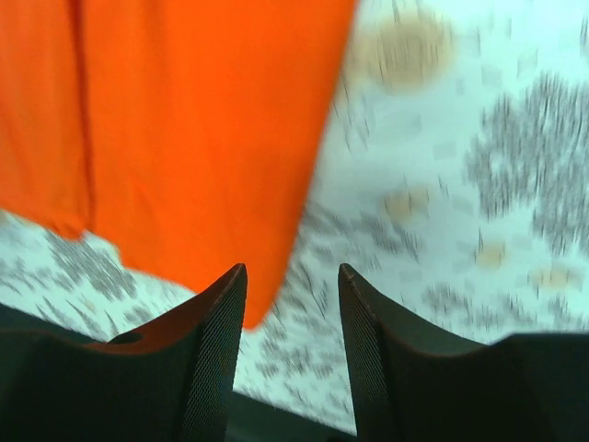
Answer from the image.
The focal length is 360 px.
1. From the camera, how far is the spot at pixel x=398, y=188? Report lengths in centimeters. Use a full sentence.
In camera coordinates, the spot at pixel x=398, y=188 has a depth of 16.8 centimeters.
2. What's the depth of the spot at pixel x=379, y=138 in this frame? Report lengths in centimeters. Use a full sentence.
The depth of the spot at pixel x=379, y=138 is 16.1 centimeters.
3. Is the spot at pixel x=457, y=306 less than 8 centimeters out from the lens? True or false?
False
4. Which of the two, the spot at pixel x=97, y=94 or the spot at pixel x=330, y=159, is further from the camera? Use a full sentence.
Depth comparison of the spot at pixel x=97, y=94 and the spot at pixel x=330, y=159: the farther is the spot at pixel x=97, y=94.
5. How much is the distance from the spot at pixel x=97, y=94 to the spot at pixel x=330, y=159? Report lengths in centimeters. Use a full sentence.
The segment joining the spot at pixel x=97, y=94 and the spot at pixel x=330, y=159 has a length of 13.7 centimeters.
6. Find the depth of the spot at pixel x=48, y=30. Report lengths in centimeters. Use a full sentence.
From where the picture was taken, the spot at pixel x=48, y=30 is about 19.1 centimeters away.
